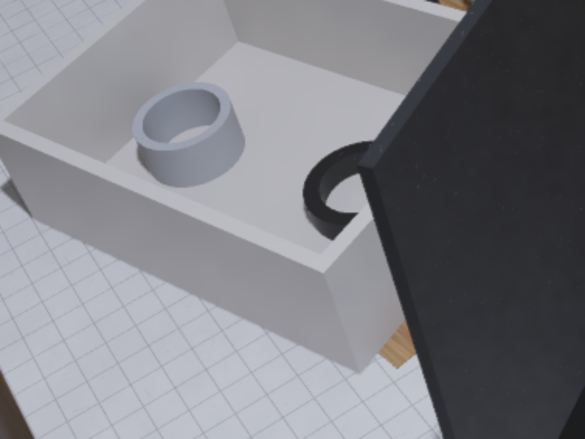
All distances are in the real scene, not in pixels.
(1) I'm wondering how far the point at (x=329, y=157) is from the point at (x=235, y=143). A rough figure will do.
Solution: In the real scene, the point at (x=235, y=143) and the point at (x=329, y=157) are separated by 0.1 m, point to point.
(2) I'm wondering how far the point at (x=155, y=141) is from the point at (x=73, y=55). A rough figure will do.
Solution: In the real scene, the point at (x=73, y=55) and the point at (x=155, y=141) are separated by 0.1 m, point to point.
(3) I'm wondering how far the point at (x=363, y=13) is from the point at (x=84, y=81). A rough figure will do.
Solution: In the real scene, the point at (x=84, y=81) and the point at (x=363, y=13) are separated by 0.3 m, point to point.
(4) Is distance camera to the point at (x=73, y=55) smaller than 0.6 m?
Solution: no
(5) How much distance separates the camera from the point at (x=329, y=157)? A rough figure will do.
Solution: Relative to the camera, the point at (x=329, y=157) sits at a depth of 1.2 m.
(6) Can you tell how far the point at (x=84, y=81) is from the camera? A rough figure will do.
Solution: By my estimate, the point at (x=84, y=81) is 1.3 m from the camera.
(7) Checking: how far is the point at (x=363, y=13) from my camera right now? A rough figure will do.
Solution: From the lens, the point at (x=363, y=13) is about 1.2 m away.
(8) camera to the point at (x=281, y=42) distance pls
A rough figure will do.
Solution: Seen from the camera, the point at (x=281, y=42) lies at a depth of 1.4 m.
